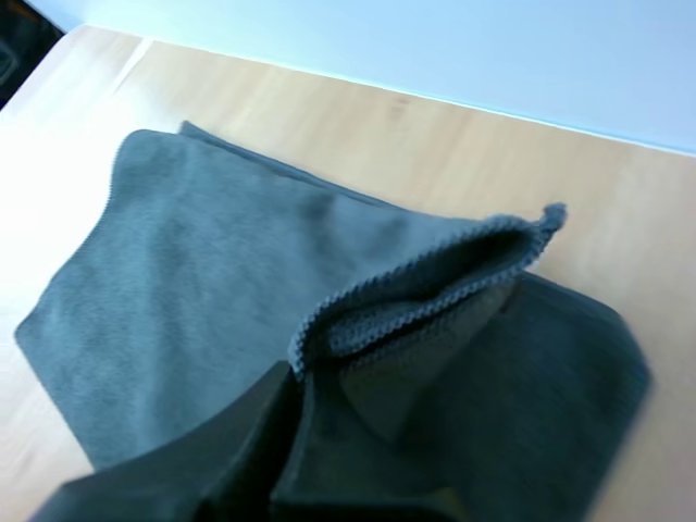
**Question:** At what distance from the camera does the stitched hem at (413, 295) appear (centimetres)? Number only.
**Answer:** 13.2

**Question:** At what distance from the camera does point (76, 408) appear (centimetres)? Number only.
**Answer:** 25.9

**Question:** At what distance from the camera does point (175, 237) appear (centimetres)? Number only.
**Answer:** 28.6

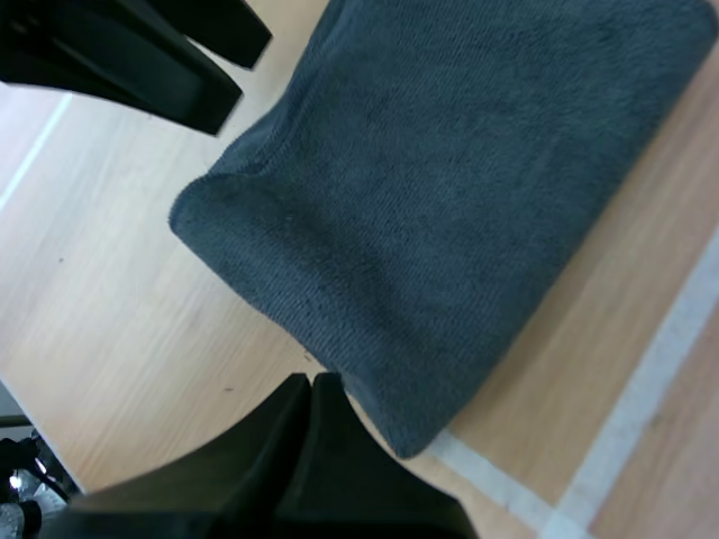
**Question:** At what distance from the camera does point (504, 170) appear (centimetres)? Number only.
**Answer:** 21.1

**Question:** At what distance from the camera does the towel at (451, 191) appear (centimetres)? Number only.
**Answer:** 21.8

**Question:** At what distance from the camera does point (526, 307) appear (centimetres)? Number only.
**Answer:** 19.3

